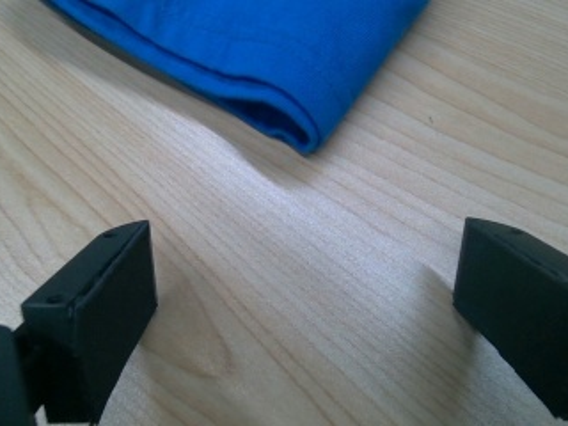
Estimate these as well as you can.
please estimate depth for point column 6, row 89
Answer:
~0.133 m.
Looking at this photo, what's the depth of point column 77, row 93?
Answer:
~0.133 m.
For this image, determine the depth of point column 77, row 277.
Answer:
~0.064 m.
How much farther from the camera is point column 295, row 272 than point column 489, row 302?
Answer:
~0.025 m.
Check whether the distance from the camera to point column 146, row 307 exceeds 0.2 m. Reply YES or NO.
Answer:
NO.
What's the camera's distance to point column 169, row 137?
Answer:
~0.125 m.
